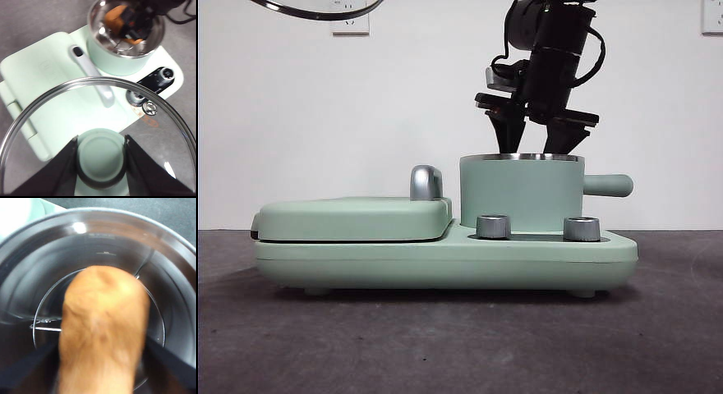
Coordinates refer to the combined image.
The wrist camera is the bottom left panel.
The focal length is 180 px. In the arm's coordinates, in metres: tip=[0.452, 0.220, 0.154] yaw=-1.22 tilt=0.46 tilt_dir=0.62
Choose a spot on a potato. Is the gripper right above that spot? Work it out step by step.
Potato: pixel (103, 328)
Spot straight below the gripper: (101, 339)
Gap right in the image ≈ 0.004 m
Gap up in the image ≈ 0.012 m
Image right, in the arm's axes = (cos(yaw), sin(yaw)) = (cos(-1.22), sin(-1.22)) = (0.344, -0.939)
Image up, in the arm's axes = (-sin(yaw), cos(yaw)) = (0.939, 0.344)
Move = gap right * image right + gap up * image up = 0.004 * (0.344, -0.939) + 0.012 * (0.939, 0.344) = (0.013, 0.000) m
Target = tip + move = (0.452, 0.220) + (0.013, 0.000) = (0.465, 0.220) m
Length of the move = sqrt(0.013^2 + 0.000^2) = 0.013 m
Lined up (within 0.02 m)? 0.013 < 0.02, so yes
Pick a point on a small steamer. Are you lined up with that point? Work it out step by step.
Small steamer: pixel (194, 300)
Spot straight below the gripper: (101, 339)
Gap right in the image ≈ 0.055 m
Gap up in the image ≈ 0.027 m
Image right, in the arm's axes = (cos(yaw), sin(yaw)) = (cos(-1.22), sin(-1.22)) = (0.344, -0.939)
Image up, in the arm's axes = (-sin(yaw), cos(yaw)) = (0.939, 0.344)
Move = gap right * image right + gap up * image up = 0.055 * (0.344, -0.939) + 0.027 * (0.939, 0.344) = (0.044, -0.042) m
Target = tip + move = (0.452, 0.220) + (0.044, -0.042) = (0.496, 0.178) m
Length of the move = sqrt(0.044^2 + (-0.042)^2) = 0.061 m
Lined up (within 0.02 m)? 0.061 >= 0.02, so no
